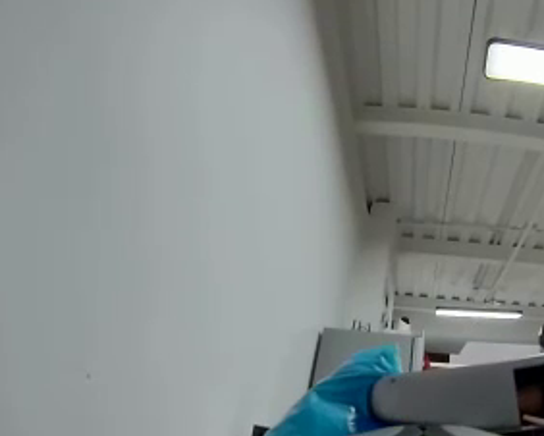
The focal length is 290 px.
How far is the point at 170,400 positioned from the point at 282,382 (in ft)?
1.921

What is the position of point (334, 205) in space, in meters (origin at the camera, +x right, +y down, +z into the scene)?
(0.339, -0.076, 1.646)

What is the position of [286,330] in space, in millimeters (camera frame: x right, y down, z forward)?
(36, 440, 1138)

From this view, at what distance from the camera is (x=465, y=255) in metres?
2.377

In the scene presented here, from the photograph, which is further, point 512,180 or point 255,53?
point 512,180

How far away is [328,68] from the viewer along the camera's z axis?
55.67 inches

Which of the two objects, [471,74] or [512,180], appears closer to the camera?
[471,74]

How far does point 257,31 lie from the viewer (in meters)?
0.890

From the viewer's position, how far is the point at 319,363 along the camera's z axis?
4.381ft

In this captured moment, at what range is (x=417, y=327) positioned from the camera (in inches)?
127.48

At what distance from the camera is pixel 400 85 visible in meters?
1.672

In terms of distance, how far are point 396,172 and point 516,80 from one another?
1.257 m

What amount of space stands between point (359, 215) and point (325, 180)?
788 millimetres

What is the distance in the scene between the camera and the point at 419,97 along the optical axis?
166.6cm

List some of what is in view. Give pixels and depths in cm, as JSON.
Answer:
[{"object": "bag", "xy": [326, 398], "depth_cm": 13.7}]

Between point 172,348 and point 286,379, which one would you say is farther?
point 286,379

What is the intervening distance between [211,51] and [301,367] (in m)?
1.214

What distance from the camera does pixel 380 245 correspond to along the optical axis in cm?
219.9
